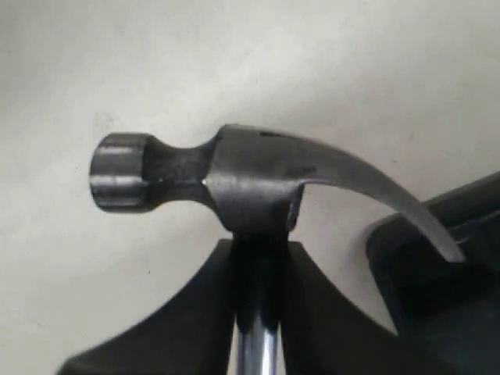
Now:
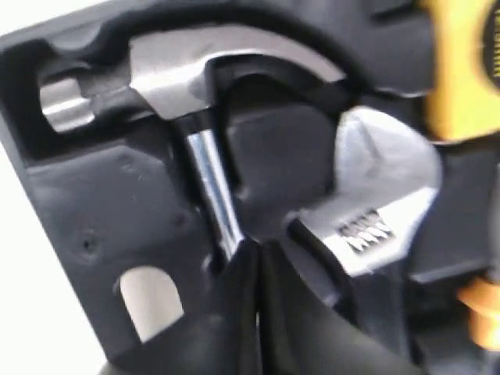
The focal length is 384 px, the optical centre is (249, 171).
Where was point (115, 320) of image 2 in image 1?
out of view
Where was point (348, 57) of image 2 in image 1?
out of view
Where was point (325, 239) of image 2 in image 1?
out of view
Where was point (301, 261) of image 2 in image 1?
out of view
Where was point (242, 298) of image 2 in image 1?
on the gripper
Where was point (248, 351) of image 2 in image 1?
on the gripper
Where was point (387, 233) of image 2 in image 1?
out of view
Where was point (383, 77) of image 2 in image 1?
out of view
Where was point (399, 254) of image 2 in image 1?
out of view
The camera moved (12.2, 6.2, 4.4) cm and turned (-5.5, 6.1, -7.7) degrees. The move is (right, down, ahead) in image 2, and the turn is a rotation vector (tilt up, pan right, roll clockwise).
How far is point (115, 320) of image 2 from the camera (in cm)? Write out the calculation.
Match in image 1: out of view, so can't triangulate
Estimated depth ≈ 14.8 cm
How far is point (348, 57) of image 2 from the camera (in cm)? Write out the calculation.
Match in image 1: out of view, so can't triangulate
Estimated depth ≈ 12.5 cm
